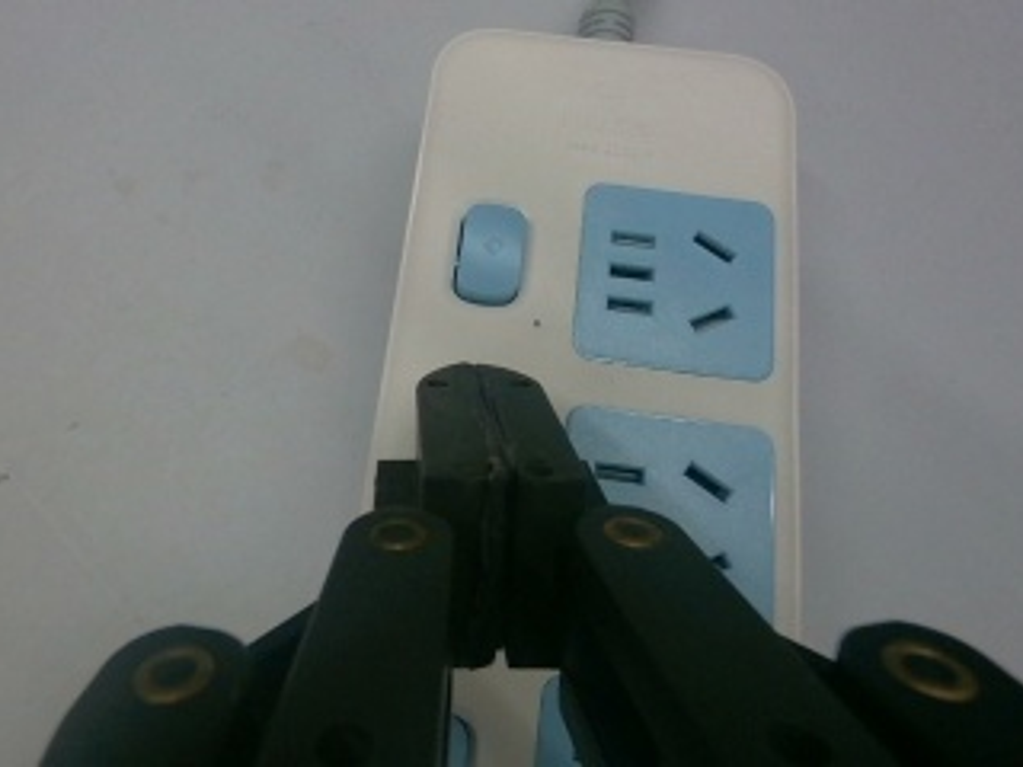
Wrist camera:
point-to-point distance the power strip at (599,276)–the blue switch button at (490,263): 2 cm.
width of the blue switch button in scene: 1 cm.
